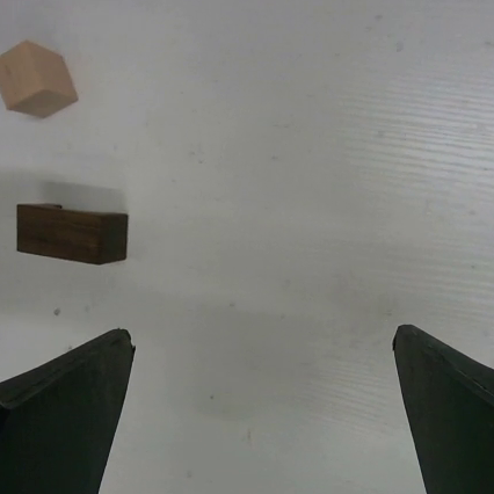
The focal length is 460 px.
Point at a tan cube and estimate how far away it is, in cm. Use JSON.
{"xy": [33, 77], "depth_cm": 25.6}
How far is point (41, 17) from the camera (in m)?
0.281
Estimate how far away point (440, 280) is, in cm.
24.7
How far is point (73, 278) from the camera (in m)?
0.305
